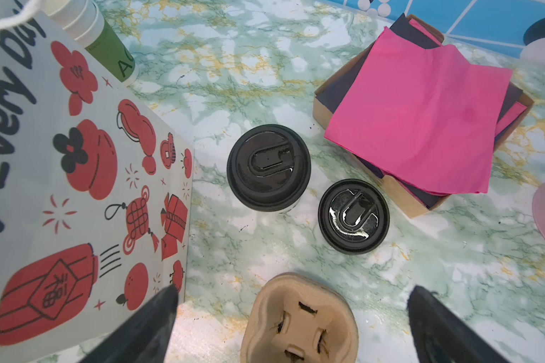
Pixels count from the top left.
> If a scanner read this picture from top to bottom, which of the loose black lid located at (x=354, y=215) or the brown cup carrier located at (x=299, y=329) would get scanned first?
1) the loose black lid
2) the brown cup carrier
1
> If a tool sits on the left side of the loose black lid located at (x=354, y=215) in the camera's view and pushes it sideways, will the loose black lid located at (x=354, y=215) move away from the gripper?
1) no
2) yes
2
